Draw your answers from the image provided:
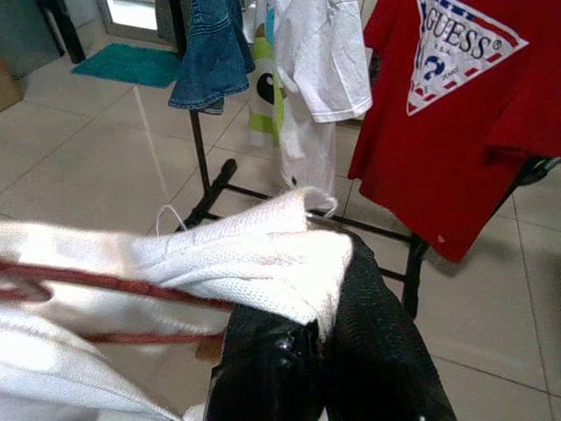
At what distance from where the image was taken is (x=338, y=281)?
0.207 feet

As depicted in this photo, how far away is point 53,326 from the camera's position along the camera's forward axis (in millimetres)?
112

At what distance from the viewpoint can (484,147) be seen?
1.969ft

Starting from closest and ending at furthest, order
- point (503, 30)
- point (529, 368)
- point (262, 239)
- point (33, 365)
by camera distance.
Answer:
point (262, 239)
point (33, 365)
point (503, 30)
point (529, 368)

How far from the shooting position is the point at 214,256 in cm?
6.9

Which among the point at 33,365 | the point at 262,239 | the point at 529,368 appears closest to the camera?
the point at 262,239

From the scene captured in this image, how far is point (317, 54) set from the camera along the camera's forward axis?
57.6cm

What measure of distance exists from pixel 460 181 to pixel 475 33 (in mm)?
257

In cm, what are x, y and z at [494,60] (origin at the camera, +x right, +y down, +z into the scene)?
(32.2, -22.0, 53.7)

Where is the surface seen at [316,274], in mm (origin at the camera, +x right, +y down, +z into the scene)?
(6, 13, 64)

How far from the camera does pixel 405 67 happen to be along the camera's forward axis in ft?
2.237

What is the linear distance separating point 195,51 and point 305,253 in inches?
24.00

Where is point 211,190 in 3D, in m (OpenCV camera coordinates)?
(-0.243, -0.051, 1.205)

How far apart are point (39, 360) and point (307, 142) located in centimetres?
69.7

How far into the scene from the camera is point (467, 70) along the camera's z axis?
57.8cm

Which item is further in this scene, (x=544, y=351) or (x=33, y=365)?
(x=544, y=351)

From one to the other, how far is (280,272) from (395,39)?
2.392 ft

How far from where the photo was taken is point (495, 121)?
1.828 ft

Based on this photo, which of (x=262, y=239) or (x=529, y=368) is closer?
(x=262, y=239)

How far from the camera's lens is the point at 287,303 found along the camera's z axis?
62mm

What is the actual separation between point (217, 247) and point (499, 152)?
0.652 meters

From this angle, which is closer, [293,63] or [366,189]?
[293,63]
